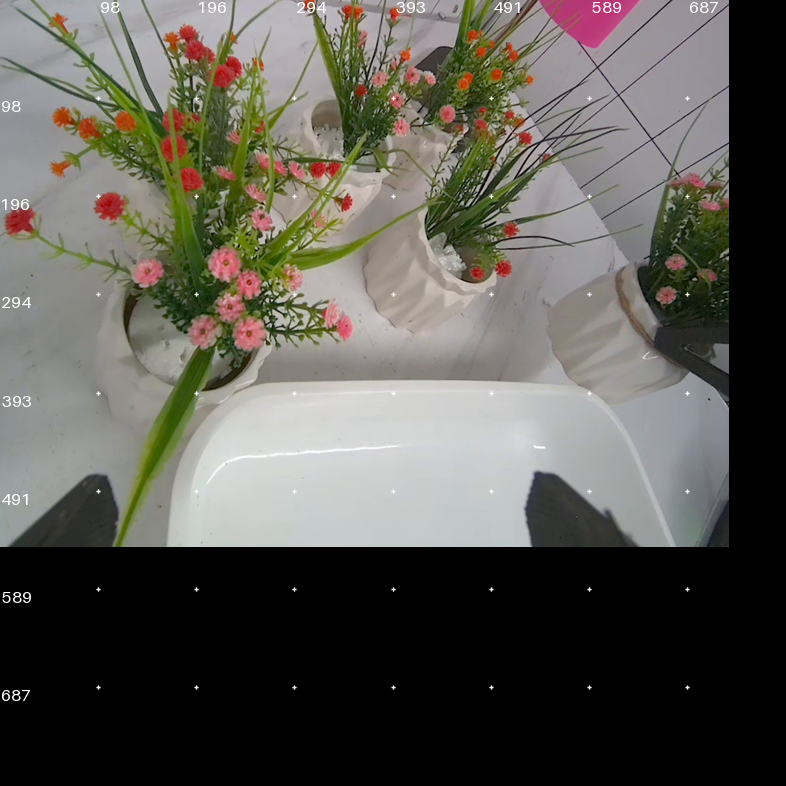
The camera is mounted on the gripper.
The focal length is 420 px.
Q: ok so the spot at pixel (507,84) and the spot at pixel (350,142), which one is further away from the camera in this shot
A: spot at pixel (507,84)
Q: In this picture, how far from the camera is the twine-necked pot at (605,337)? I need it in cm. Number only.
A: 35.5
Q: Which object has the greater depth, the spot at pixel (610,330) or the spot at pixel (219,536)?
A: spot at pixel (610,330)
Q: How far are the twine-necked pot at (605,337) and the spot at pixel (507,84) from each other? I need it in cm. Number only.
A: 21.6
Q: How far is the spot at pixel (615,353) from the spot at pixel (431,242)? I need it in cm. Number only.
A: 15.5
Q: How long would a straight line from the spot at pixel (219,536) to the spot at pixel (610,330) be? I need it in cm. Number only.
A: 30.6
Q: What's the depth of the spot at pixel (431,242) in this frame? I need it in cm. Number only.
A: 36.6
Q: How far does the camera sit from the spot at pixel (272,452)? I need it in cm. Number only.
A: 27.9
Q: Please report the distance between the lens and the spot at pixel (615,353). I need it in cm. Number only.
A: 35.3
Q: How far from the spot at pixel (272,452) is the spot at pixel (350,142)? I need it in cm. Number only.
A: 21.5
